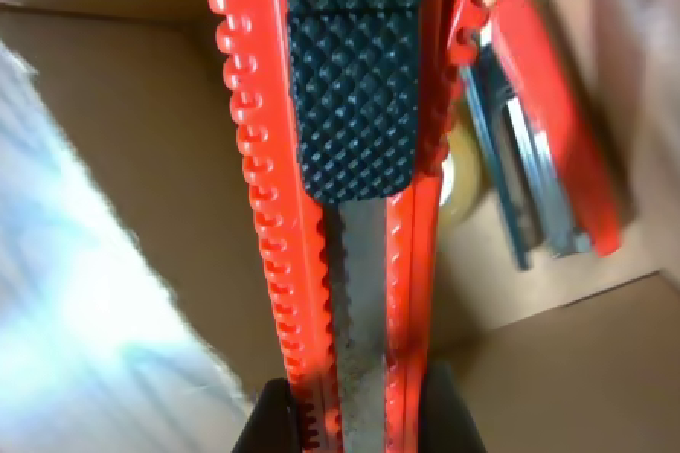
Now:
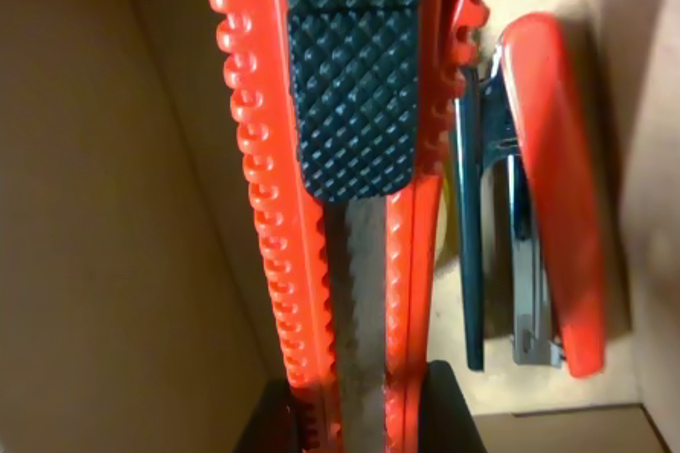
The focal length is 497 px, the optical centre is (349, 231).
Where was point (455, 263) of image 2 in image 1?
[489, 194]
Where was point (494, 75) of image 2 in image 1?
[489, 42]
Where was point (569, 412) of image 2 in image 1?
[605, 292]
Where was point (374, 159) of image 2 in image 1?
on the gripper
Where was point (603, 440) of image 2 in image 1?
[635, 302]
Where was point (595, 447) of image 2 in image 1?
[631, 309]
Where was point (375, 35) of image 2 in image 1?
on the gripper
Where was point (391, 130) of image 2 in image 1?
on the gripper
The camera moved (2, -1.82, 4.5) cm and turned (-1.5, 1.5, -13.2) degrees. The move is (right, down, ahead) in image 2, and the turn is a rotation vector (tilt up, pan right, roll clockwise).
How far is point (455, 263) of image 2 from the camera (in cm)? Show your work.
In image 1: (489, 194)
Lens distortion: small
With the camera's turn undone = (489, 194) rotated by (1.5, -1.5, 13.2) degrees = (482, 213)
Parallax in y = 213 - 263 = -50 px
Pixels from centre = 213 - 231 = -18 px
Depth = (focal length * move down - pixels from centre * move ahead) / parallax = (497 * (-1.82) - (-18) * 4.5) / (-50) = (-904.54 - (-81)) / (-50) = -823.54 / (-50) = 16.5 cm
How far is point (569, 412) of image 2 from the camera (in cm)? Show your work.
In image 1: (605, 292)
Lens distortion: small
With the camera's turn undone = (605, 292) rotated by (1.5, -1.5, 13.2) degrees = (569, 333)
Parallax in y = 333 - 412 = -79 px
Pixels from centre = 333 - 231 = 102 px
Depth = (focal length * move down - pixels from centre * move ahead) / parallax = (497 * (-1.82) - 102 * 4.5) / (-79) = (-904.54 - 459) / (-79) = -1363.54 / (-79) = 17.3 cm
